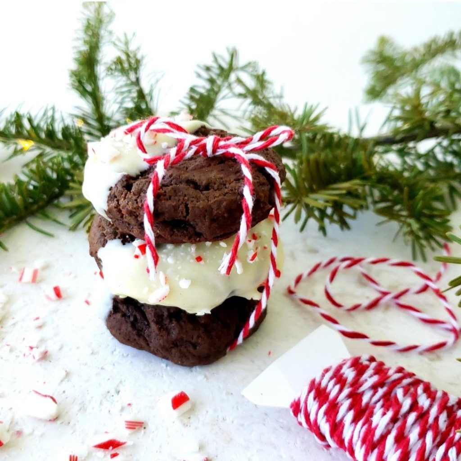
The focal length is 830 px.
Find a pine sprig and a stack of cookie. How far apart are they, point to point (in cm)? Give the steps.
Pine sprig: pixel (131, 82), depth ≈ 32.4 cm
Stack of cookie: pixel (180, 241), depth ≈ 24.0 cm
Gap in the image plane ≈ 6.5 cm
Depth gap = 32.4 - 24.0 = 8.4 cm
Total distance = √(gap in the image plane² + depth gap²) = √(6.5² + 8.4²) = 10.6 cm
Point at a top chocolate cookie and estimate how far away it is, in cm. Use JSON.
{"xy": [193, 197], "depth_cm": 23.3}
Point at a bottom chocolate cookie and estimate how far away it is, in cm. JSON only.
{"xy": [179, 329], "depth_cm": 26.1}
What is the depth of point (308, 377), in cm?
25.0
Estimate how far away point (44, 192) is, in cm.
32.5
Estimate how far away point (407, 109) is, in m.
0.32
